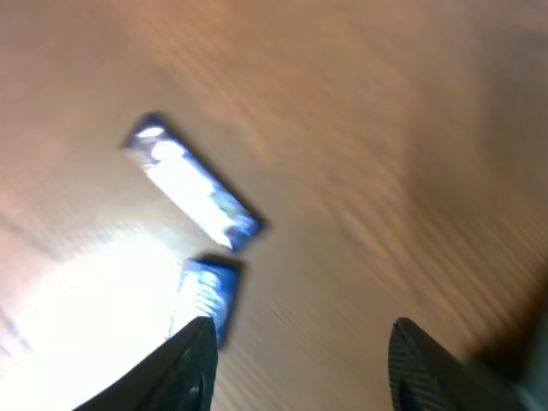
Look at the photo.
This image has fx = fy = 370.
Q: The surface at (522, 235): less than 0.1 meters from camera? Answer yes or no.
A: no
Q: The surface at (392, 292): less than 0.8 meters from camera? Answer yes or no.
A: yes
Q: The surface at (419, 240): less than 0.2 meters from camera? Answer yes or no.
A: no
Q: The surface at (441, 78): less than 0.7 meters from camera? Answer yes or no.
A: yes
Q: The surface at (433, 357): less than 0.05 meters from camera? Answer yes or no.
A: no
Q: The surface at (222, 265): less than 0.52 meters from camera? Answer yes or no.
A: yes
